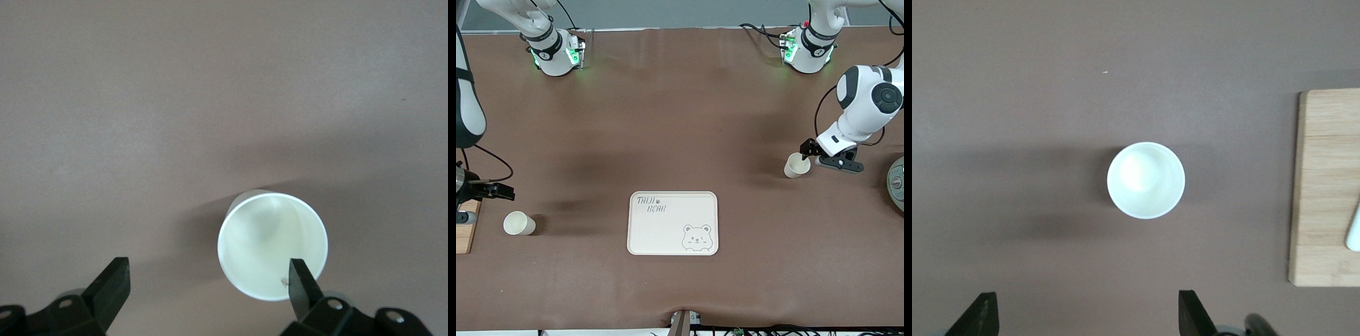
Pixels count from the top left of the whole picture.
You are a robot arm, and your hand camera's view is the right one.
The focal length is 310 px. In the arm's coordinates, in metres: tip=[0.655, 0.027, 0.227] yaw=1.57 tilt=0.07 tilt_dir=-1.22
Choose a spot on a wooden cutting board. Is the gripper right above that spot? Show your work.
Wooden cutting board: pixel (1329, 199)
Going straight down, the gripper lands at: (1110, 205)
Error right in the picture ≈ 0.263 m
Error up in the picture ≈ 0.009 m
Picture right, in the arm's axes = (cos(yaw), sin(yaw)) = (cos(1.57), sin(1.57)) = (0.001, 1.000)
Picture up, in the arm's axes = (-sin(yaw), cos(yaw)) = (-1.000, 0.001)
Move = error right · picture right + error up · picture up = 0.263 · (0.001, 1.000) + 0.009 · (-1.000, 0.001) = (-0.009, 0.263) m
New position = tip + move = (0.655, 0.027) + (-0.009, 0.263) = (0.646, 0.290) m
Distance to move = √((-0.009)² + 0.263²) = 0.263 m
Lined up (within 0.02 m)? 0.263 ≥ 0.02, so no
